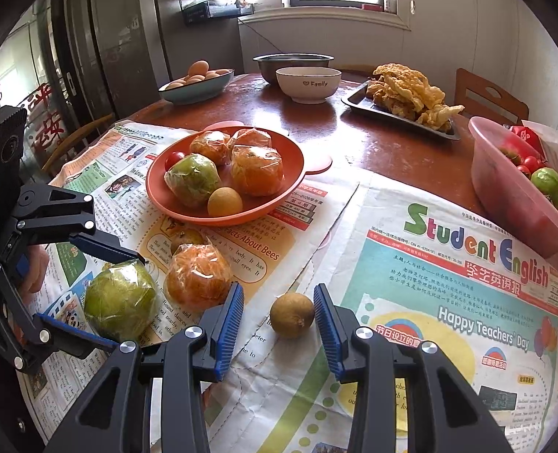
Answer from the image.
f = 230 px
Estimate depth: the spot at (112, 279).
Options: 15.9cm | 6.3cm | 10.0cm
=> 10.0cm
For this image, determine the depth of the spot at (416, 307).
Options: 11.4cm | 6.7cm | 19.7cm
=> 11.4cm
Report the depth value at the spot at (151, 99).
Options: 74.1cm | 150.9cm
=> 74.1cm
